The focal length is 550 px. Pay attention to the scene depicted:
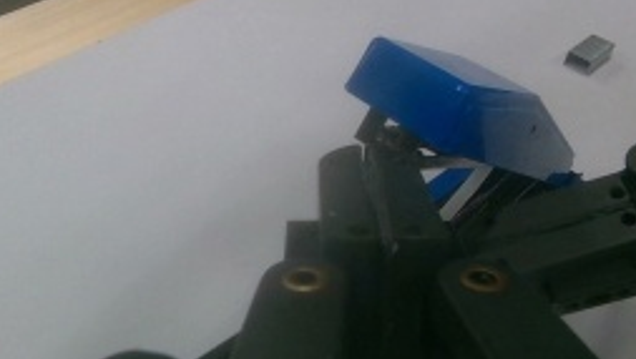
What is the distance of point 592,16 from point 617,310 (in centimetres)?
19.0

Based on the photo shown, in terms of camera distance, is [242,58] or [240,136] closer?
[240,136]

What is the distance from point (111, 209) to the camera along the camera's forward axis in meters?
0.204

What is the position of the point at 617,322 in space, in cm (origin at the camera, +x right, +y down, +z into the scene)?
(9.6, 4.6, 17.7)

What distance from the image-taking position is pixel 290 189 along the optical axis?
0.212 m

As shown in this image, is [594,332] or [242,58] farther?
[242,58]

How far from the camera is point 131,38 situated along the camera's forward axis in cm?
27.9

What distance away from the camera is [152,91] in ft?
0.825

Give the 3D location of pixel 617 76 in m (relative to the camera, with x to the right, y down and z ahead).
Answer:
(0.146, -0.050, 0.265)

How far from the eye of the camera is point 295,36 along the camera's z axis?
284mm

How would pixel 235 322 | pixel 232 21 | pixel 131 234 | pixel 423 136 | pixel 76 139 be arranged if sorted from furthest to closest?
pixel 232 21, pixel 76 139, pixel 131 234, pixel 235 322, pixel 423 136

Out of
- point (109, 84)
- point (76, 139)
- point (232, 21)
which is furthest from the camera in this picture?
point (232, 21)

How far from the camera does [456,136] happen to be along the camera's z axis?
0.091m

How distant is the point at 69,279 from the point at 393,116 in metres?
0.140

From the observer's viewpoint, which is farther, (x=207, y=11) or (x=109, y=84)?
(x=207, y=11)

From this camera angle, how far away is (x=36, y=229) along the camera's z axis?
0.197 meters

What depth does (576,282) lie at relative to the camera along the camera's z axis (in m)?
0.102

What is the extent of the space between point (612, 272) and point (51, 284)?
0.166 m

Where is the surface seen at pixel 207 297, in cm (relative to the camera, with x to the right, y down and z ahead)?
(-3.6, 3.9, 18.0)

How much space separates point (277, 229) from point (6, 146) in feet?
0.404

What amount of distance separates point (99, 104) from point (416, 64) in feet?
0.630

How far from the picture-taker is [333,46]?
0.278 m

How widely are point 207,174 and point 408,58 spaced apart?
13.9 cm
